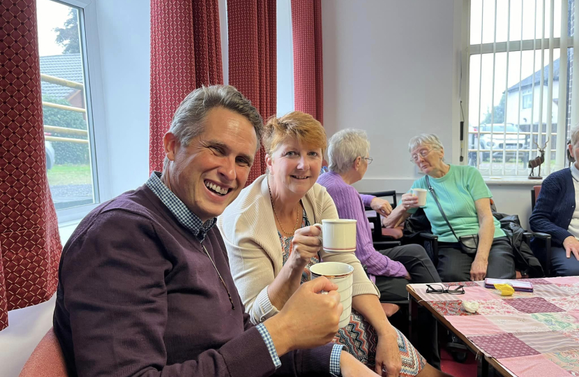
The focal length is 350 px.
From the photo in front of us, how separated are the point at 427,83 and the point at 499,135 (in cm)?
109

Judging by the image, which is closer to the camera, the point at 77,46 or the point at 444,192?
the point at 77,46

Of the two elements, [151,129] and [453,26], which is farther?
[453,26]

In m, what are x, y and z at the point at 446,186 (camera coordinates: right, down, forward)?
(1.23, -0.01, 2.74)

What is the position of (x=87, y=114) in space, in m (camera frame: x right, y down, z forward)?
(-0.96, -0.35, 1.66)

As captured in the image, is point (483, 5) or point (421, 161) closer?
point (421, 161)

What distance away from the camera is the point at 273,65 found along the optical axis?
8.03 feet

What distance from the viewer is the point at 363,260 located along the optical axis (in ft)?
6.37

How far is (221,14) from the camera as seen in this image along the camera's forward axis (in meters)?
2.03

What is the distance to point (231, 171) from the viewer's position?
2.96 feet

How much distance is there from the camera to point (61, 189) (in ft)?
5.07

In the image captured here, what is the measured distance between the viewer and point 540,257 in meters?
2.64

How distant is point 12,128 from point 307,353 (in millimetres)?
936

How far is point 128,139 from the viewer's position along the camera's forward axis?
1.72 metres

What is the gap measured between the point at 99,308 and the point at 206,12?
138cm

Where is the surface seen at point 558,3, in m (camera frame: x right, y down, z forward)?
(3.01, -2.07, 3.90)

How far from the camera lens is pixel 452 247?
2641mm

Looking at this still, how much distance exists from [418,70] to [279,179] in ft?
10.9

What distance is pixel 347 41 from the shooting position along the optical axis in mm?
4309

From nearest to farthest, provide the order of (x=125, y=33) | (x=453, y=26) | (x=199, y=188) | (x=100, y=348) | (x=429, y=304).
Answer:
(x=100, y=348), (x=199, y=188), (x=429, y=304), (x=125, y=33), (x=453, y=26)

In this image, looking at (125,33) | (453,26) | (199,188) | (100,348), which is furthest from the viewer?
(453,26)

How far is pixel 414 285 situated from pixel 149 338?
129 centimetres

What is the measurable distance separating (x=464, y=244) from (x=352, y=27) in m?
2.99
